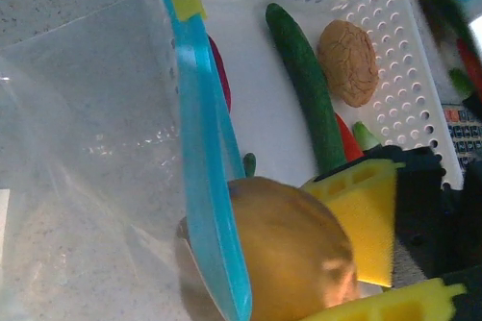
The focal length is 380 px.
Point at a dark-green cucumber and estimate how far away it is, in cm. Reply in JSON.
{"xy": [295, 50], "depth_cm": 34.7}
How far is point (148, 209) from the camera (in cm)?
28.0
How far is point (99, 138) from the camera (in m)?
0.270
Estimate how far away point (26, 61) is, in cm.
25.2
